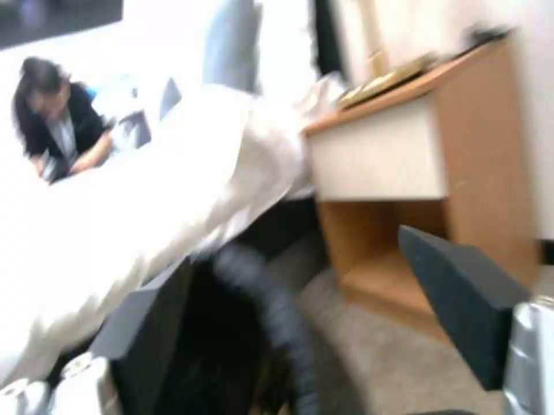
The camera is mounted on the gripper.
- What depth does the camera see the spot at pixel (437, 90) at, in centimetres? Answer in JSON.
- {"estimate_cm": 48.9}
- What's the as-the-crow-flies distance from the spot at pixel (347, 99) to the spot at pixel (330, 82), in centimetres? Answer in JSON.
- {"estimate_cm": 34.2}
- between the spot at pixel (82, 264) and the spot at pixel (430, 100) which is further from camera
Answer in JSON.
- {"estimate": "spot at pixel (82, 264)"}
- Range to the spot at pixel (272, 253), in centimetres? Answer in JSON.
- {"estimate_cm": 86.2}
- Is it the spot at pixel (330, 82) or the spot at pixel (347, 99) that's farther from the camera? Answer in JSON.
- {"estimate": "spot at pixel (330, 82)"}
- The spot at pixel (241, 229) — depth, in centimetres? Answer in JSON.
- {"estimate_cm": 74.1}
- How long would a straight line from the spot at pixel (272, 253) to the spot at pixel (437, 90) be, in centimetres? Answer in JSON.
- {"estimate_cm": 54.0}
